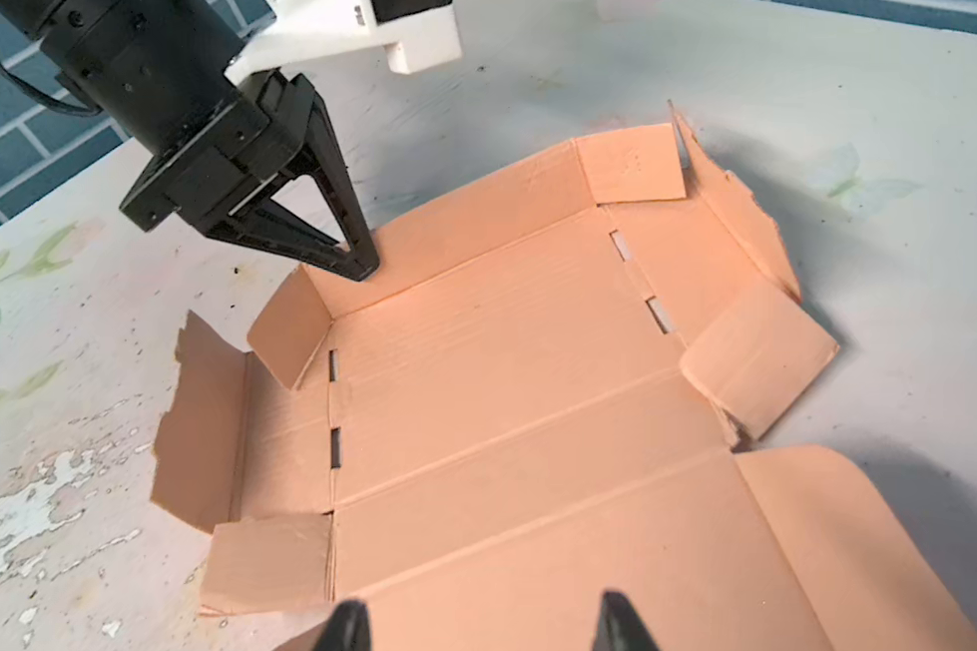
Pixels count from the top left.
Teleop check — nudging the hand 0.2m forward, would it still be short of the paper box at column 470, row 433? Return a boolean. false
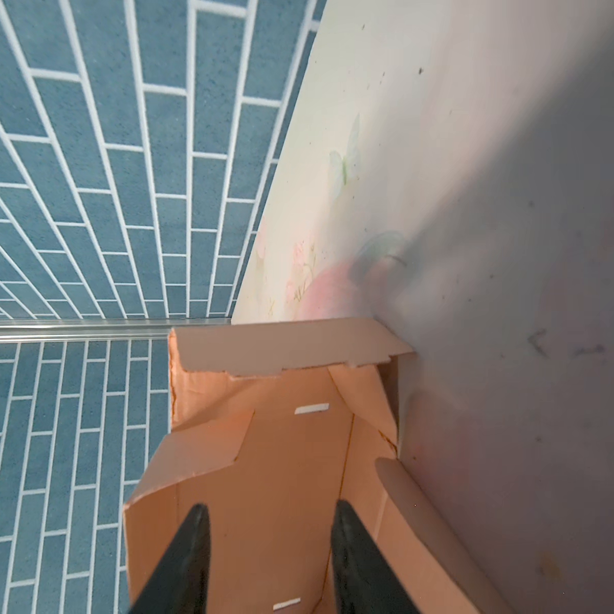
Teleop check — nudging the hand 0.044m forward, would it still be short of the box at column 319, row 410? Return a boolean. true
